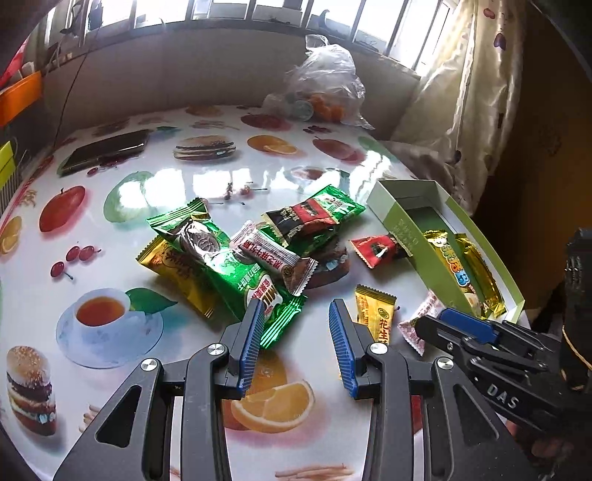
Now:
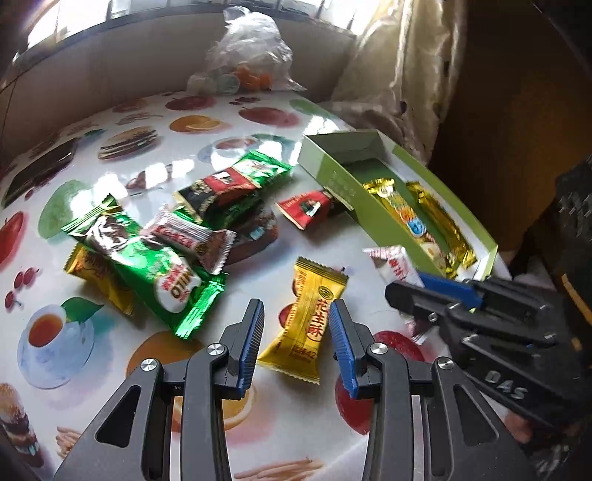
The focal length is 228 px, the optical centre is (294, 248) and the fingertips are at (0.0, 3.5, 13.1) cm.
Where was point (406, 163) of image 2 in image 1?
[456, 214]
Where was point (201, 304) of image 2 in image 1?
[281, 320]
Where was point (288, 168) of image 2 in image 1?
[360, 208]
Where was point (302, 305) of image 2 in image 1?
[370, 326]
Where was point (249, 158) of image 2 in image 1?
[328, 193]
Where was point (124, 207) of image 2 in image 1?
[209, 215]
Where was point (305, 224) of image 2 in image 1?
[374, 264]
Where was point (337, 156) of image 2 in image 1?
[402, 203]
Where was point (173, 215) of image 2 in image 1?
[262, 234]
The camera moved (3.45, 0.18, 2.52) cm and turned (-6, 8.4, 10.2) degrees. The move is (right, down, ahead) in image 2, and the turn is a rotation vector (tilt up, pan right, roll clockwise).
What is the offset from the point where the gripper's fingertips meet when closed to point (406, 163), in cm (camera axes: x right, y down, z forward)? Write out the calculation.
Match in image 1: (456, 214)
Lens distortion: too large to triangulate
Estimated depth ≈ 28.0 cm
Right of the camera ≈ 16.0 cm
Down from the camera ≈ -12.1 cm
Offset = (right, down, depth) - fingertips = (16.0, -12.1, 28.0) - (0.0, 3.5, 13.1) = (16.0, -15.6, 14.9) cm
Would the fingertips close on that exact spot? no
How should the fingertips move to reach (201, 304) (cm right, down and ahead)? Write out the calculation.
Match in image 1: (281, 320)
Lens distortion: too large to triangulate
Estimated depth ≈ 13.2 cm
Right of the camera ≈ -5.9 cm
Down from the camera ≈ 3.5 cm
Offset = (right, down, depth) - fingertips = (-5.9, 3.5, 13.2) - (0.0, 3.5, 13.1) = (-5.9, 0.0, 0.1) cm
Would the fingertips close on that exact spot? no
